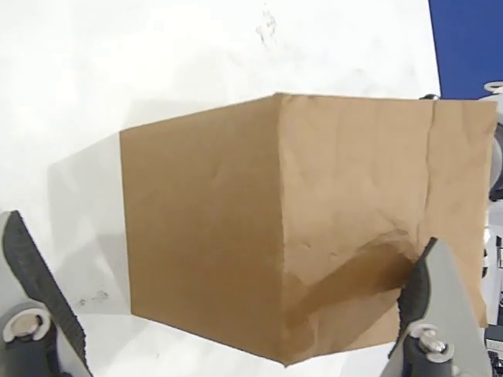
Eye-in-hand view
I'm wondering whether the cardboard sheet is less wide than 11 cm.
yes
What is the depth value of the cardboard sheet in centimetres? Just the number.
10.3
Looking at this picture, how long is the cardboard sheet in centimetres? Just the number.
14.3
